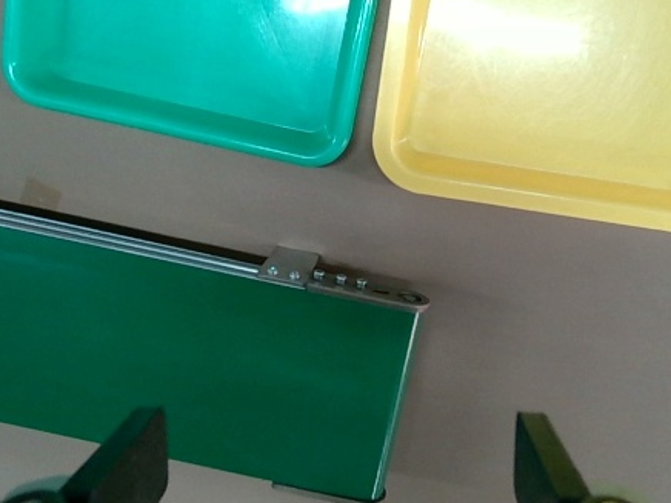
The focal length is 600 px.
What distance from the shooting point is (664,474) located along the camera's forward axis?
1.552 ft

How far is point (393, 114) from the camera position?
0.397 m

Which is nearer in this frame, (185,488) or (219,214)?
(219,214)

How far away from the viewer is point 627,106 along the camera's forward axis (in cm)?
39.5

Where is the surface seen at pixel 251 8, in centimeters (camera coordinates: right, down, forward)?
(-5.9, -17.2, 41.6)

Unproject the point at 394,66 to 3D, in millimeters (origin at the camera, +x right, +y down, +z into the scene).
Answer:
(39, -123, 388)

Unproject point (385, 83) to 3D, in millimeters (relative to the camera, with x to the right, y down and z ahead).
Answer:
(34, -113, 392)

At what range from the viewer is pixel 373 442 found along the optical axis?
42.6 centimetres

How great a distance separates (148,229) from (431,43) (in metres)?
0.258

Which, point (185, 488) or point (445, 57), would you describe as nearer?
point (445, 57)

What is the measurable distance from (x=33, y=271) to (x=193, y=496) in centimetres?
24.8

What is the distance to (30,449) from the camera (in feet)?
1.819

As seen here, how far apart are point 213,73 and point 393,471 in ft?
1.150

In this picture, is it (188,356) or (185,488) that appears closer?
(188,356)

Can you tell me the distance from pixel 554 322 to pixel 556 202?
103mm

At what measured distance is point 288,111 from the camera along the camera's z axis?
0.433m

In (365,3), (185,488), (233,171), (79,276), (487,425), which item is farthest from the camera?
(185,488)

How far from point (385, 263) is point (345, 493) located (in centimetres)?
16.7

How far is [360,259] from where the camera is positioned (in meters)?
0.458

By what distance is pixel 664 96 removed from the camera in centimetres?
38.9

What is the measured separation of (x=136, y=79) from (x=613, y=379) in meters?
0.429

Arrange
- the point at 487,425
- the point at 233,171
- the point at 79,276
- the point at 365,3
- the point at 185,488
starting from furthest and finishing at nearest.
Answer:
the point at 185,488
the point at 487,425
the point at 233,171
the point at 79,276
the point at 365,3

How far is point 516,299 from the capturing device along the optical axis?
449mm
